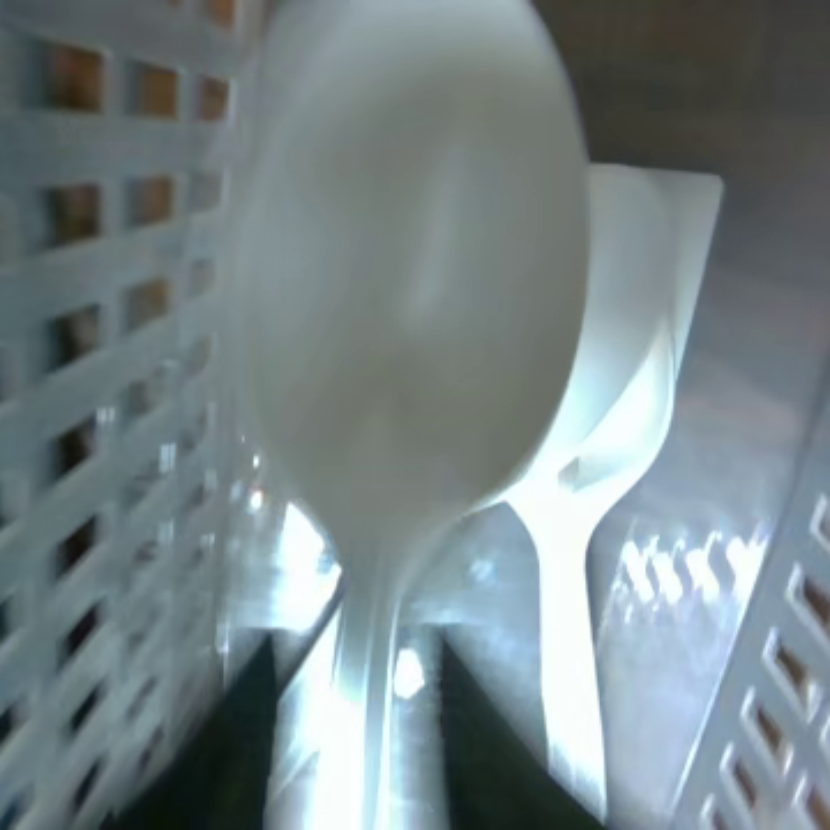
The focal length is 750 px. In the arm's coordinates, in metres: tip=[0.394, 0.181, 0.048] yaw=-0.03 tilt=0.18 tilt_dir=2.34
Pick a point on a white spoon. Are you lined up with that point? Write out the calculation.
White spoon: at (404, 257)
Going straight down, the gripper lands at: (379, 514)
Gap right in the image ~ 0.004 m
Gap up in the image ~ 0.049 m
Image right, in the arm's axes = (cos(yaw), sin(yaw)) = (cos(-0.03), sin(-0.03)) = (1.000, -0.030)
Image up, in the arm's axes = (-sin(yaw), cos(yaw)) = (0.030, 1.000)
Move = gap right * image right + gap up * image up = 0.004 * (1.000, -0.030) + 0.049 * (0.030, 1.000) = (0.005, 0.049) m
Target = tip + move = (0.394, 0.181) + (0.005, 0.049) = (0.399, 0.230) m
Length of the move = sqrt(0.005**2 + 0.049**2) = 0.049 m
Lined up (within 0.02 m)? 0.049 >= 0.02, so no
